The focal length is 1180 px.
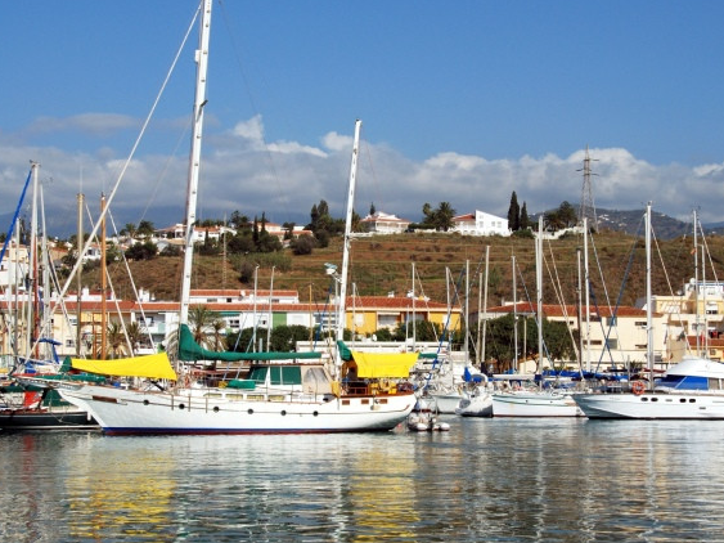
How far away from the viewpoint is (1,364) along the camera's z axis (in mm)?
77133

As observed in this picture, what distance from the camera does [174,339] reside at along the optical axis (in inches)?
1938

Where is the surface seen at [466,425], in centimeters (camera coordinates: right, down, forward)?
(519, 766, 5860)

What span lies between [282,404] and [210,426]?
3.07 m

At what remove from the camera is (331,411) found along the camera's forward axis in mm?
49568

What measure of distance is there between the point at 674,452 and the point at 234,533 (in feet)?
77.0

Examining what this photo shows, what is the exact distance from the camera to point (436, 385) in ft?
236

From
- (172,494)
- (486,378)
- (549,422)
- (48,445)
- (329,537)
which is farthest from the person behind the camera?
(486,378)

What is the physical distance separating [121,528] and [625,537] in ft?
33.7

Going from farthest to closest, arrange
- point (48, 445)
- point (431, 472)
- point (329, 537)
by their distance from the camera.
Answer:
point (48, 445) > point (431, 472) > point (329, 537)

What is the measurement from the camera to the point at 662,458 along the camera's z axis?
132ft

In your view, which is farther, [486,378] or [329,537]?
[486,378]

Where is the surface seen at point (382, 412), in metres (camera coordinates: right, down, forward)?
(0.89, 6.06, 50.76)

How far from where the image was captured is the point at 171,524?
25.0 metres

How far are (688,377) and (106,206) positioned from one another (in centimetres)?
3125

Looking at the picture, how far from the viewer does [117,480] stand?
32.8 meters

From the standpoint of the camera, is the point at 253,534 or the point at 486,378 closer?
the point at 253,534

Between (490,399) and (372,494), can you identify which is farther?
(490,399)

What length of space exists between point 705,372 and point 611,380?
9.51m

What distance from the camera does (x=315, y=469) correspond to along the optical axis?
118 ft

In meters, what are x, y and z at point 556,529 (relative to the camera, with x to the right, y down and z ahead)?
(4.05, 5.38, 24.47)

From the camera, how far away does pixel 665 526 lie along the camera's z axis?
2469 cm

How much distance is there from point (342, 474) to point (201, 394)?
49.5 feet
